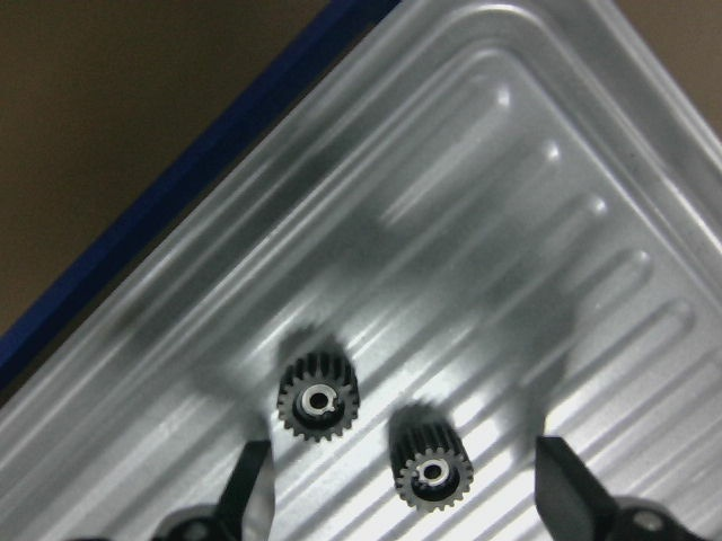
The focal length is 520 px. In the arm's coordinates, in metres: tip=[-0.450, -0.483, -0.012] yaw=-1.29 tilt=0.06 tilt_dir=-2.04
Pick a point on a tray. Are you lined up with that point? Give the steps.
Tray: at (508, 215)
Where the gripper would land: (401, 459)
Gap right in the picture ≈ 0.027 m
Gap up in the picture ≈ 0.073 m
Picture right, in the arm's axes = (cos(yaw), sin(yaw)) = (cos(-1.29), sin(-1.29)) = (0.277, -0.961)
Picture up, in the arm's axes = (-sin(yaw), cos(yaw)) = (0.961, 0.277)
Move = gap right · picture right + gap up · picture up = 0.027 · (0.277, -0.961) + 0.073 · (0.961, 0.277) = (0.078, -0.006) m
Goal = tip + move = (-0.450, -0.483) + (0.078, -0.006) = (-0.372, -0.489) m
Distance to move = √(0.078² + (-0.006)²) = 0.078 m
Lined up (within 0.02 m)? 0.078 ≥ 0.02, so no
